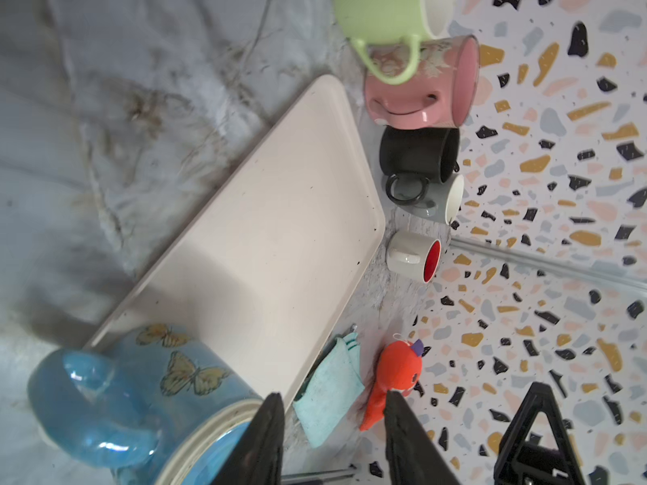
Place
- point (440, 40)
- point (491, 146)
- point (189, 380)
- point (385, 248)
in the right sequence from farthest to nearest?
1. point (491, 146)
2. point (385, 248)
3. point (440, 40)
4. point (189, 380)

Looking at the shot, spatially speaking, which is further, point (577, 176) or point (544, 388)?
point (577, 176)

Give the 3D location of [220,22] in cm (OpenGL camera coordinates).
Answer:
(-7.8, 15.6, -21.9)

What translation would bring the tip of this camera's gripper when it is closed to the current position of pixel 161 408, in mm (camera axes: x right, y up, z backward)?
(-98, -36, -69)

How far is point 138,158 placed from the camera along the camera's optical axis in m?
0.200

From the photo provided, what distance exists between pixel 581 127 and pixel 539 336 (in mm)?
514

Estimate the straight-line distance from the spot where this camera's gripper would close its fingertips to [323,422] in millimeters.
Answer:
455

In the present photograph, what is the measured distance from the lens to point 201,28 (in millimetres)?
211

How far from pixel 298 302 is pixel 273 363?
8.0 centimetres

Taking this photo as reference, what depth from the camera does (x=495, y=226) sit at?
801 millimetres

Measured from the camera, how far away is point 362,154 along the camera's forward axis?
1.238 feet

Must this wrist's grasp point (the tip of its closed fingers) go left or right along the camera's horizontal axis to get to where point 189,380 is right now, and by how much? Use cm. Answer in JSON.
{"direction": "left", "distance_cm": 9.0}

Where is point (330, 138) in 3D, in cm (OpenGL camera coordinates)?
(1.0, 11.6, -33.5)

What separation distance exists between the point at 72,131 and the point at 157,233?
75 mm

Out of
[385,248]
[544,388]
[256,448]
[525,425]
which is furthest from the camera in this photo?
[385,248]

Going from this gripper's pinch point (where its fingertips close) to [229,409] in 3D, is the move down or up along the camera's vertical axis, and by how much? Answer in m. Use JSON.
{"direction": "down", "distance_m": 0.038}

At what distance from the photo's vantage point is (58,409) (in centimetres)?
13.5

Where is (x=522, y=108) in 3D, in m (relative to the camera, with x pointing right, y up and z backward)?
(0.392, 0.245, -0.525)

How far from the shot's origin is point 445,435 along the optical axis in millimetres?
695

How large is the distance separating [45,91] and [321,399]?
0.461m

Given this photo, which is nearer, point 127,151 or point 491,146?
point 127,151

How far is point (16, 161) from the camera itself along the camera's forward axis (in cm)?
16.0

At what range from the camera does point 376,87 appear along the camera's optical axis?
1.138 feet

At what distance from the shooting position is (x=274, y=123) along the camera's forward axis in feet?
0.900

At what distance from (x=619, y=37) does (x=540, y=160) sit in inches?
8.90

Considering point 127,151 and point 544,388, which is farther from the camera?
point 544,388

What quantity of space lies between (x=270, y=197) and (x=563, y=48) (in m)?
0.522
